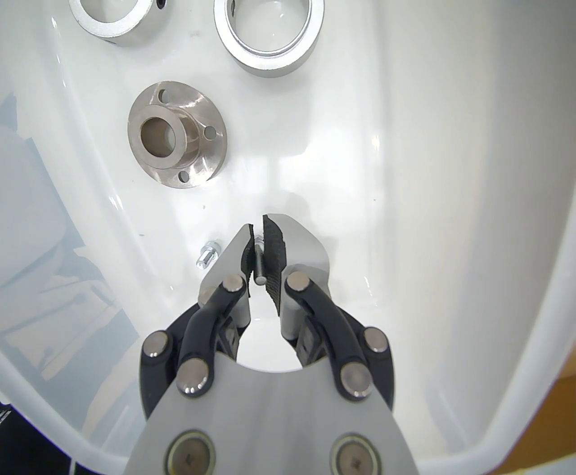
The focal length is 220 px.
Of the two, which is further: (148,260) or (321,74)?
(148,260)

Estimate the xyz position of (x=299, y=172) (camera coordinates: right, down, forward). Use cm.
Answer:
(1.3, -3.5, 13.0)

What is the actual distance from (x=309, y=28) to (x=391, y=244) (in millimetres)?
130

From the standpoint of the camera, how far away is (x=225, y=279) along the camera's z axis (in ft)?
0.286

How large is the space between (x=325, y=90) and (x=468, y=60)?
7.7 centimetres

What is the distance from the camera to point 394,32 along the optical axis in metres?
0.099

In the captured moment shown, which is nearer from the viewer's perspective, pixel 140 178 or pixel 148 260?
pixel 140 178

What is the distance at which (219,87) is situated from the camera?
115 millimetres

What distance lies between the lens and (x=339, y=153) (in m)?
0.124

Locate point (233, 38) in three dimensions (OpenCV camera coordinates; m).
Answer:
(-0.020, -0.089, 0.095)

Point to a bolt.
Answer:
(257, 264)

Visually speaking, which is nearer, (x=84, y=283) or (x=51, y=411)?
(x=51, y=411)

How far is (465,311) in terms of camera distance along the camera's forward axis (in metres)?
0.154

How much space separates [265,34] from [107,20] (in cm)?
8.3

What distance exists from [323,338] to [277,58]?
120 mm

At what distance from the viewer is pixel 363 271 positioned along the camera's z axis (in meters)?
0.154

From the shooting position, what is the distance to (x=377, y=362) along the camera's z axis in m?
0.063

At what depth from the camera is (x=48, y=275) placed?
0.544 feet
